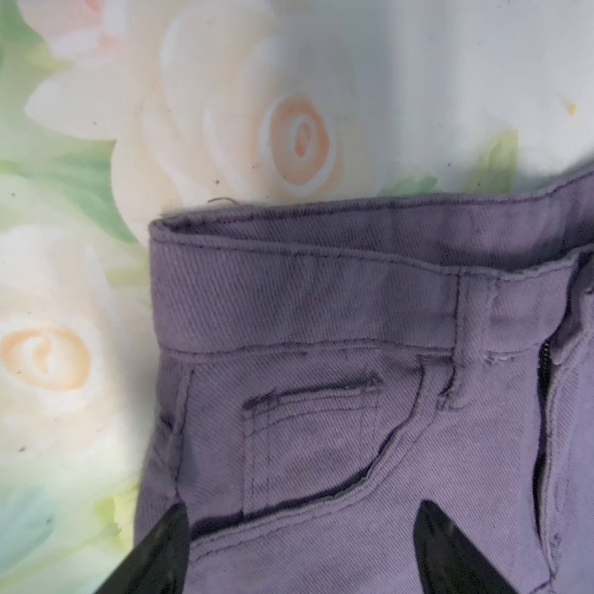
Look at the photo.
(1) Suppose a sheet of paper hides the photo's right half. Would most of the trousers at (476, 353) be hidden?
A) no B) yes
Solution: B) yes
(2) Would cropping away the left half of the photo leave the part of the trousers at (476, 353) in it?
A) yes B) no
Solution: A) yes
